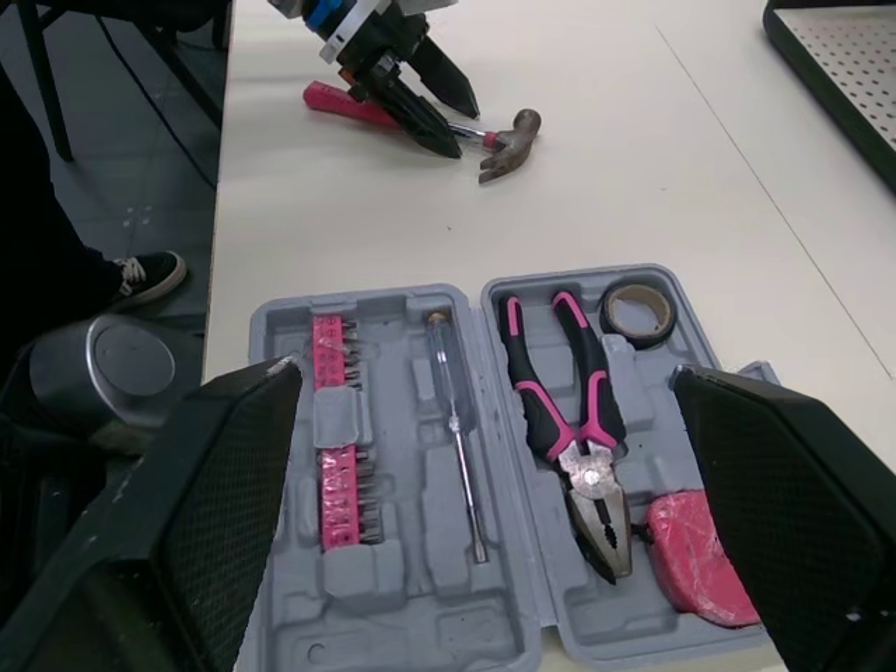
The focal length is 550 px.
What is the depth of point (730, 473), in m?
0.08
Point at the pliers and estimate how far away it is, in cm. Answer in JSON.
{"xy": [580, 455], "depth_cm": 27.0}
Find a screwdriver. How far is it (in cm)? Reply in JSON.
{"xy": [452, 391], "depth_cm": 29.1}
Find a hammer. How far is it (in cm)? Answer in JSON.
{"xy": [511, 146], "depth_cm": 39.6}
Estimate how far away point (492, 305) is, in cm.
31.7
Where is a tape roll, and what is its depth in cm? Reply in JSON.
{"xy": [636, 293], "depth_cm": 32.8}
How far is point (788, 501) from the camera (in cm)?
6.9
